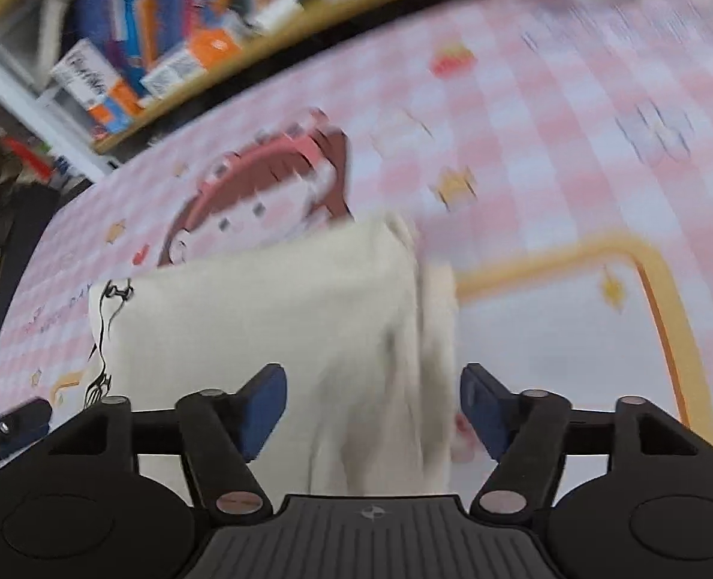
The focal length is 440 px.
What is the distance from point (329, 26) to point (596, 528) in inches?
19.47

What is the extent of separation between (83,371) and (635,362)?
417mm

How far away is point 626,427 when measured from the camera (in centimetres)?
7.2

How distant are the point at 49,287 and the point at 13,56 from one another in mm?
366

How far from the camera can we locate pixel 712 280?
15.1 centimetres

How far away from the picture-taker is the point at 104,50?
1.636 feet

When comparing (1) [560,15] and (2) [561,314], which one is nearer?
(2) [561,314]

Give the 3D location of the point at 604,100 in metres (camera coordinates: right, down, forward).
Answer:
(0.151, -0.114, 0.226)

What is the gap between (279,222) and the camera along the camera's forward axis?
31.1 centimetres

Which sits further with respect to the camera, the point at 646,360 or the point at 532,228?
the point at 532,228

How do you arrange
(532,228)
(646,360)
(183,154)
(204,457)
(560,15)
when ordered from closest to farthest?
(204,457), (646,360), (532,228), (560,15), (183,154)

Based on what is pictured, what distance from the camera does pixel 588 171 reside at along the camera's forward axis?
21.0cm

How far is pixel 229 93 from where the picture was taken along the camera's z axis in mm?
511

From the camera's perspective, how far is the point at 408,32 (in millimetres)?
373

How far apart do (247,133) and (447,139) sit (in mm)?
222

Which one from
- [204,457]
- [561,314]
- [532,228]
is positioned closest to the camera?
[204,457]

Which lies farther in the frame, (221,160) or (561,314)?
(221,160)

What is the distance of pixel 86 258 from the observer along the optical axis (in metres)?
0.471

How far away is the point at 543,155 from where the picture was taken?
0.753 feet

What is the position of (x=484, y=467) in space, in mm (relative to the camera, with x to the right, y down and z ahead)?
(51, 72, 166)

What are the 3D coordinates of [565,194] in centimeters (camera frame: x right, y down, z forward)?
(10.8, -4.8, 21.0)

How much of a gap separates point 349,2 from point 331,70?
8.5 centimetres

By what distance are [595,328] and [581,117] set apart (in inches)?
5.36
